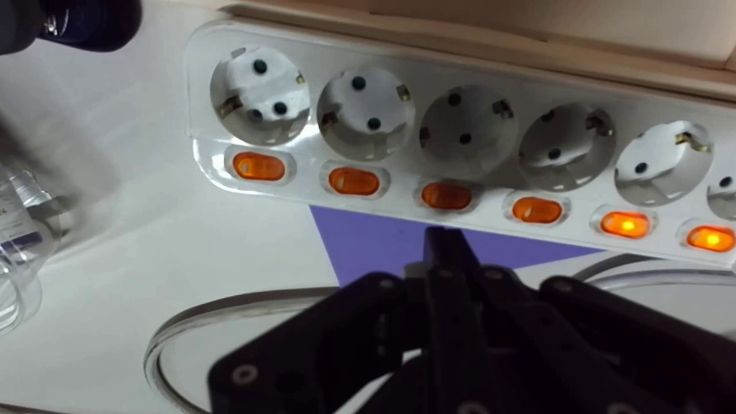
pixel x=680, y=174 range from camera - 19.0 centimeters
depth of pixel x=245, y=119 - 18.2 centimeters
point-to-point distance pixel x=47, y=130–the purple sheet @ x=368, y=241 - 17.7 centimeters
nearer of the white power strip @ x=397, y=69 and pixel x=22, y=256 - The white power strip @ x=397, y=69
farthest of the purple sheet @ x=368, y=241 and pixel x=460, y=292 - The purple sheet @ x=368, y=241
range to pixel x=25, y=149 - 22.2 centimeters
